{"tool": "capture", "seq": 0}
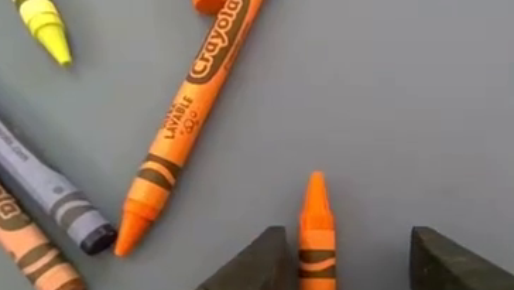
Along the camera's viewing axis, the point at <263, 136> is 0.117 m out.
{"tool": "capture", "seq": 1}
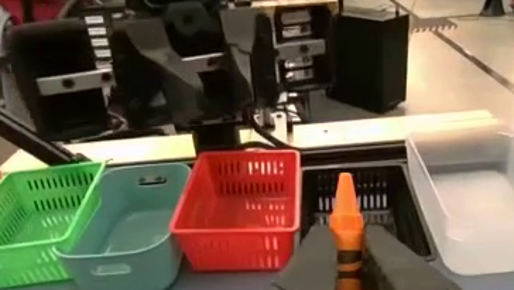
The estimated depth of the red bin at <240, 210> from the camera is 0.519 m.
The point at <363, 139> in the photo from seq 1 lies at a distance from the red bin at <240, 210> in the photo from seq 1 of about 0.229 m.
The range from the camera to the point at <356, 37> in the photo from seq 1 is 2.767 m.
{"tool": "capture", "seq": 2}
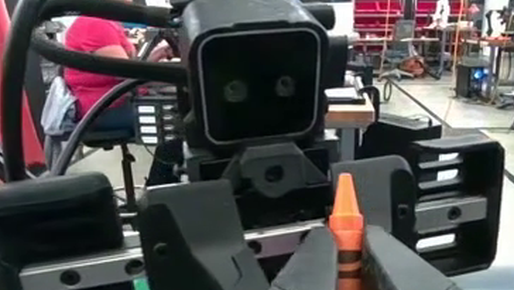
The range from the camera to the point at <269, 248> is 0.162 m.
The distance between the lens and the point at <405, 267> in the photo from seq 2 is 0.079 m.
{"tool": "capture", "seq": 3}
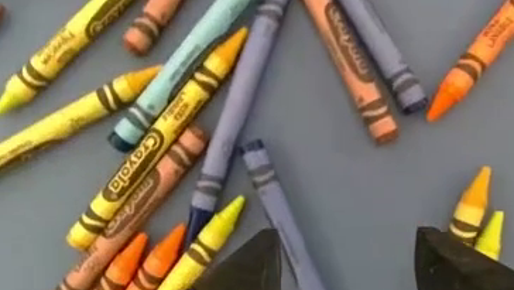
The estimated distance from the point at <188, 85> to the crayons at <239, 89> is 0.017 m.
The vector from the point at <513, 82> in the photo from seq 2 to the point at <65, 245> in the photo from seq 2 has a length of 5.682 m.
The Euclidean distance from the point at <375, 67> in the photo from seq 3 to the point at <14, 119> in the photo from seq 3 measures 0.125 m.
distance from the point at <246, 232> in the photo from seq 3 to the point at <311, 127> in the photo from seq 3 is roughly 0.041 m
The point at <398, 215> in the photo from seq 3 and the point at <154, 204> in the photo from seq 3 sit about 0.082 m from each other.
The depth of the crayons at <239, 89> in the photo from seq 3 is 0.153 m.
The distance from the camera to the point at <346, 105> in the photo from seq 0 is 0.118 m.
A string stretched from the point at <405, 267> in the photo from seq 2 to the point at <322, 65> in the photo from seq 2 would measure 0.104 m.
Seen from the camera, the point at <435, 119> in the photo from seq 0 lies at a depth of 0.114 m.
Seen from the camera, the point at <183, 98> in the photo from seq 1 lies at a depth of 0.220 m.
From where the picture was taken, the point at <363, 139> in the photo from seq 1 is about 0.649 m away.
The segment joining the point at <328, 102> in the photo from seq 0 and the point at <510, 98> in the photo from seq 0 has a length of 0.047 m.
